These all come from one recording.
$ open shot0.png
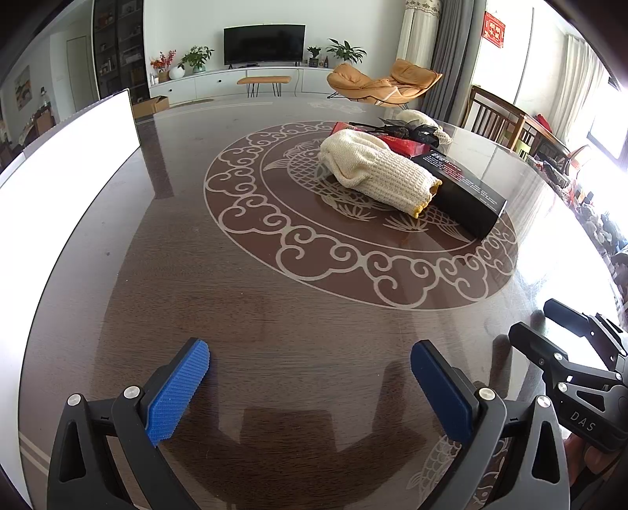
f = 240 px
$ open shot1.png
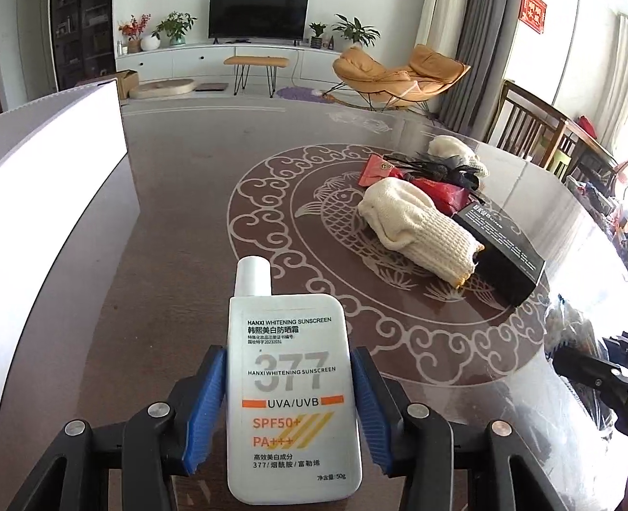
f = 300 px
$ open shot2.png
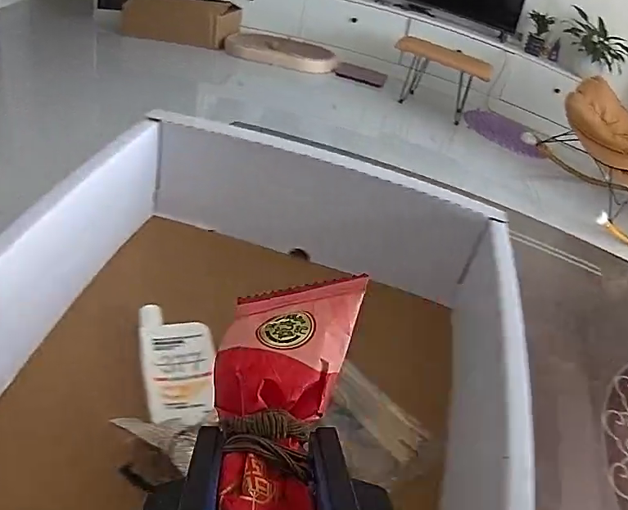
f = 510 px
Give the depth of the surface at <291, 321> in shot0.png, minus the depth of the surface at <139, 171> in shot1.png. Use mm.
-154 mm
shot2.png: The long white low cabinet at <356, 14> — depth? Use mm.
2629 mm
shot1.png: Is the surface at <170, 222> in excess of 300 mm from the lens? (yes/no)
No
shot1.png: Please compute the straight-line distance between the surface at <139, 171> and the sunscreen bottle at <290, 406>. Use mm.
307 mm
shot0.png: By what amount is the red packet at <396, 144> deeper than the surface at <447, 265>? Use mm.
74 mm
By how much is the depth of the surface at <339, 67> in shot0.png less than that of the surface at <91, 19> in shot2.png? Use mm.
1442 mm
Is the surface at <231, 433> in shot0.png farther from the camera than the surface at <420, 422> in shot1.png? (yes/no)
Yes
